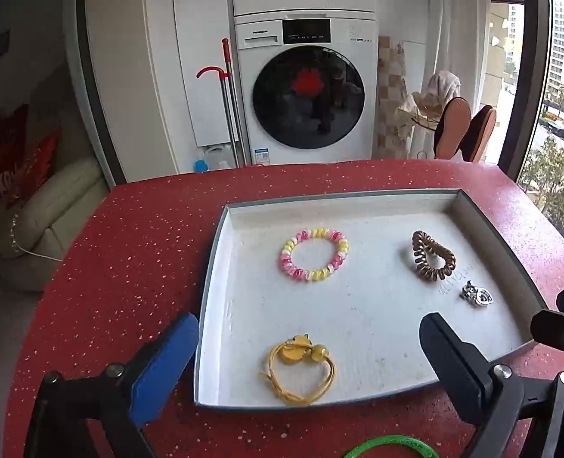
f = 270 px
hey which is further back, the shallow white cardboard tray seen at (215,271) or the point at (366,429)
I think the shallow white cardboard tray seen at (215,271).
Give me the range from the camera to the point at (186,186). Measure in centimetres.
Estimated at 41 cm.
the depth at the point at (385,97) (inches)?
43 in, roughly.
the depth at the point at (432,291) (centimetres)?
Close to 21 cm.
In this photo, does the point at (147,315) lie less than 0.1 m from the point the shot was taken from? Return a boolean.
False
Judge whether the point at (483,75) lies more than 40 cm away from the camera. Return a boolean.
True
